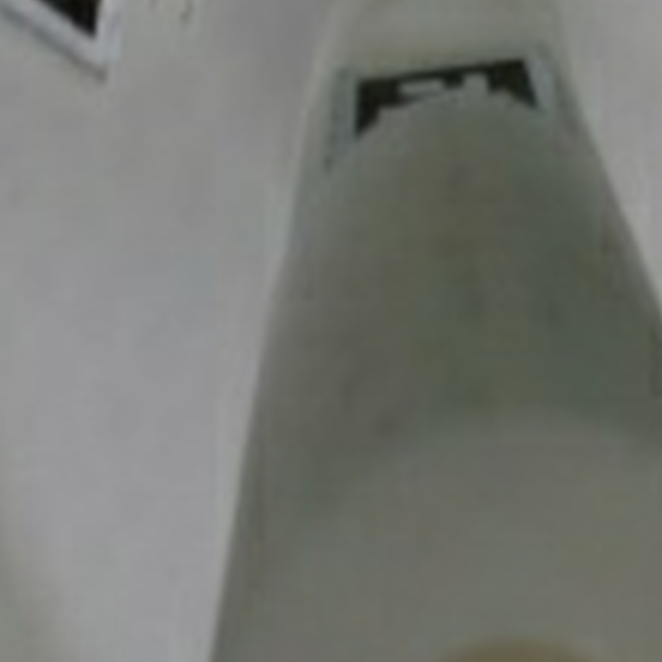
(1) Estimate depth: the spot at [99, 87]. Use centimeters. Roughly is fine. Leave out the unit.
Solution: 15
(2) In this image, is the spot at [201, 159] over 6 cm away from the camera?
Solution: yes
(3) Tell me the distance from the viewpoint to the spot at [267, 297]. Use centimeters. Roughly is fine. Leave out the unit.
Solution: 16
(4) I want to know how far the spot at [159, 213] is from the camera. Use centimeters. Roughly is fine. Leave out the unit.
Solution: 16
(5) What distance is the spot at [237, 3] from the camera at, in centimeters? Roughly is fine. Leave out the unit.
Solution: 15
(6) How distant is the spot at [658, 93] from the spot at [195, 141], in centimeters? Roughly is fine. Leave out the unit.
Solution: 7
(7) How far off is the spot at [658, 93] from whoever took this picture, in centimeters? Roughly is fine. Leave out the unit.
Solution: 15
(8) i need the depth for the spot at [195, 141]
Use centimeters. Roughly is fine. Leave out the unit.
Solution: 15
